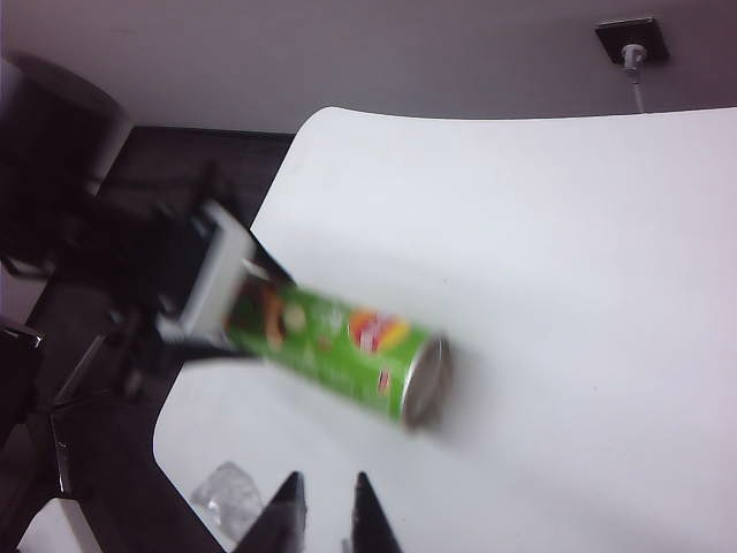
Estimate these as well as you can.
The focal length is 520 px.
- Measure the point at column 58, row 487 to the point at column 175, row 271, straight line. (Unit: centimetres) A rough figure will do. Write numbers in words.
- two hundred sixty-five centimetres
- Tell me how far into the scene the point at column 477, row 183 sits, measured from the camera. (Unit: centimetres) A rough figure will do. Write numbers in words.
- forty-five centimetres
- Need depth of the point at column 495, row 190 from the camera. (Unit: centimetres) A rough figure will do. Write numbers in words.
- forty-three centimetres
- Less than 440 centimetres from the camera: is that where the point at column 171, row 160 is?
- yes
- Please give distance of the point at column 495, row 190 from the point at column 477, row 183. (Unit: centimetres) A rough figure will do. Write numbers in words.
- two centimetres
